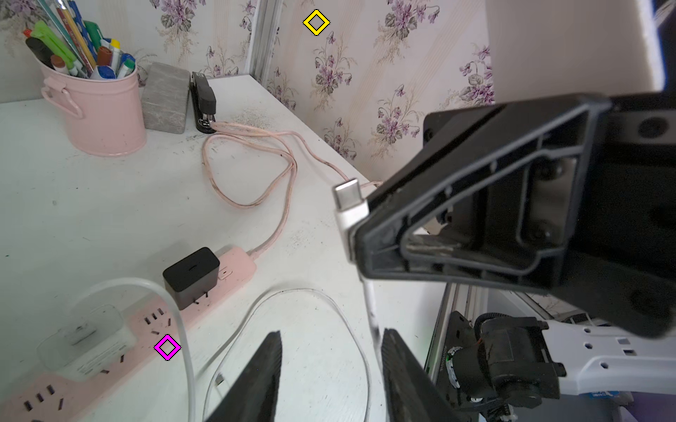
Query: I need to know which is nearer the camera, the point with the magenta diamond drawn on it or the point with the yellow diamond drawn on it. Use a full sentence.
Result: Of the point with the magenta diamond drawn on it and the point with the yellow diamond drawn on it, the lower depth value goes to the point with the magenta diamond drawn on it.
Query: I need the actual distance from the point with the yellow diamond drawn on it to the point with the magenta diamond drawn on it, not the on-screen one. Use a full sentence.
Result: The distance of the point with the yellow diamond drawn on it from the point with the magenta diamond drawn on it is about 671 mm.
